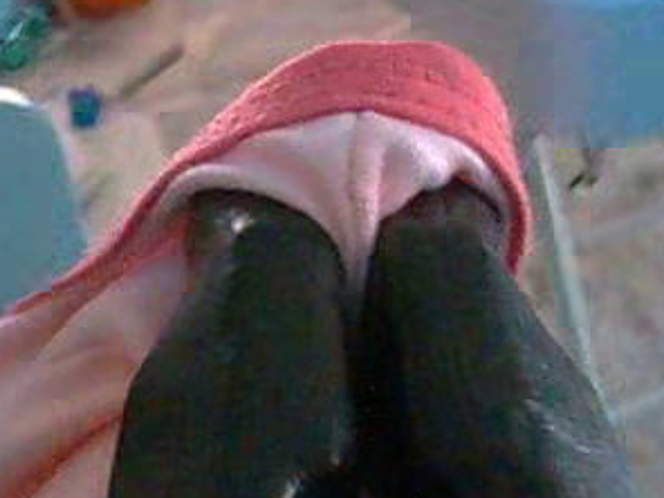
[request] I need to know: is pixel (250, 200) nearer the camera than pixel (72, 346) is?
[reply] Yep
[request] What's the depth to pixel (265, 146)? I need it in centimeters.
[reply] 8.5cm
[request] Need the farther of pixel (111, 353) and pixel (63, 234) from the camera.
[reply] Pixel (63, 234)
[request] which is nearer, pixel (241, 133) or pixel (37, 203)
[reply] Pixel (241, 133)
